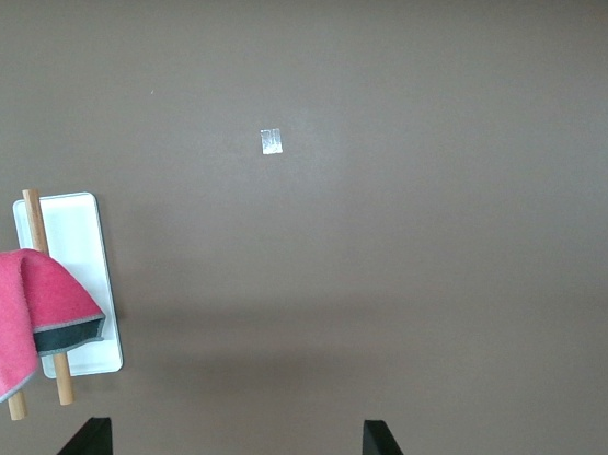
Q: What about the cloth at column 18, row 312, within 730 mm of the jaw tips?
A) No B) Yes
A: B
